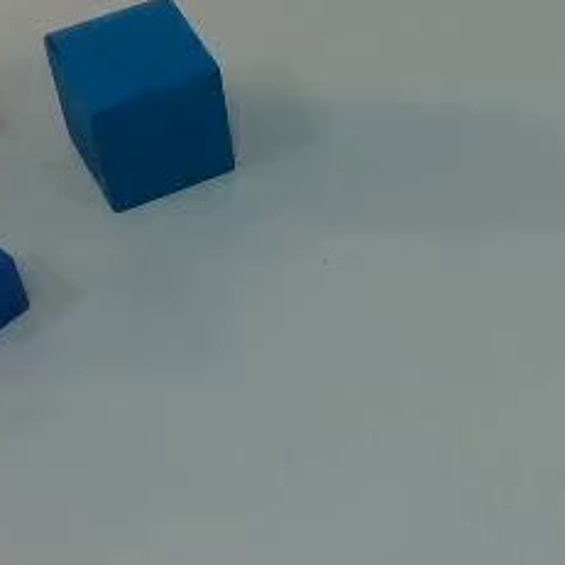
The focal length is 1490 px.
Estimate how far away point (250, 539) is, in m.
0.456
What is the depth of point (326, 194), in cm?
55.6
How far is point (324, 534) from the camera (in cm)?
45.7
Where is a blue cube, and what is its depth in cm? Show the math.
Pixel: (143, 101)
Edge pixels: (114, 12), (173, 188)
Size in the image = sqrt((173 - 114)**2 + (188 - 12)**2) = 186 px
True size ~ 6.6 cm
Distance = focal length * true size / size in the image = 1490 * 6.6 / 186 = 52.9 cm
